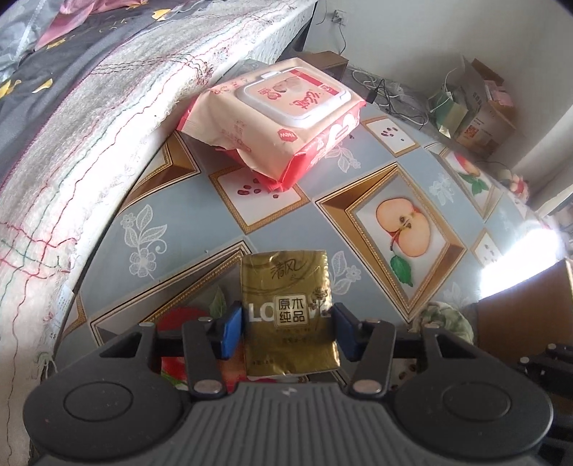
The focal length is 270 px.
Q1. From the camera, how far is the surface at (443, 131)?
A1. ~132.9cm

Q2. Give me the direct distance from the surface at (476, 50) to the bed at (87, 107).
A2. ~193.2cm

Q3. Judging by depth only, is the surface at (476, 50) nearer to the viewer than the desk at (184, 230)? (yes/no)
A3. no

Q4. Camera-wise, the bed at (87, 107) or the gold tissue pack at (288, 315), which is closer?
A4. the gold tissue pack

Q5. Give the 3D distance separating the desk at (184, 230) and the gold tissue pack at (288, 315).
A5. ~11.5cm

